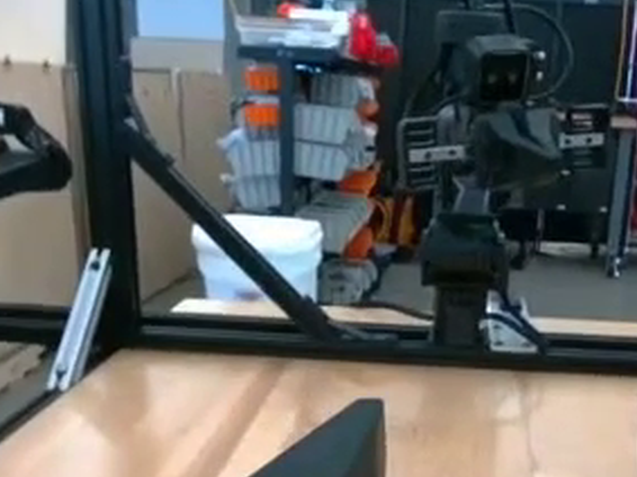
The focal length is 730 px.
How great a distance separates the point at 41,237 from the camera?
9.940 feet

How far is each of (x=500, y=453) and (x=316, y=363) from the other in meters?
0.249

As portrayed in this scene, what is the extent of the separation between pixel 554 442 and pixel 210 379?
0.335 m

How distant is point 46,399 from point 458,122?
17.27 inches

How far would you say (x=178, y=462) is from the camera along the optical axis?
1.856 feet

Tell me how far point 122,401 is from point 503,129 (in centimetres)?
40.8

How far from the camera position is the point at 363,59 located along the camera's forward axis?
10.320 feet

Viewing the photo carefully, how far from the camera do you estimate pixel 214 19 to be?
4659 millimetres

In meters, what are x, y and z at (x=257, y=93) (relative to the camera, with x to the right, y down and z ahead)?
(-0.202, -0.521, 2.766)

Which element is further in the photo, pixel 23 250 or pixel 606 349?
pixel 23 250

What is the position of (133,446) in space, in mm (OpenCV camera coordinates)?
(-142, 165, 593)

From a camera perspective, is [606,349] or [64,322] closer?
[606,349]

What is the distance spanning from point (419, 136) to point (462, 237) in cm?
17.1

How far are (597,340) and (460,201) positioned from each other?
0.747ft

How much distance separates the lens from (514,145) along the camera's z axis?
548 mm

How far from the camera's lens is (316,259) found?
8.385ft

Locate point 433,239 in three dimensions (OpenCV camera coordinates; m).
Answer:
(0.117, 0.001, 0.724)

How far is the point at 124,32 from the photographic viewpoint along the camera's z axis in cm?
77.3

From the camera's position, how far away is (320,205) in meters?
3.148

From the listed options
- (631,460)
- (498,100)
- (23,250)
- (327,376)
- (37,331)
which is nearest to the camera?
(631,460)

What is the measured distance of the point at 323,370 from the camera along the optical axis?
0.743 meters

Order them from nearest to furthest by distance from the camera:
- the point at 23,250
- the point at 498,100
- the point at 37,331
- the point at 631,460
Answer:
the point at 631,460 < the point at 498,100 < the point at 37,331 < the point at 23,250

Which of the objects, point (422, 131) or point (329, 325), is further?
point (329, 325)
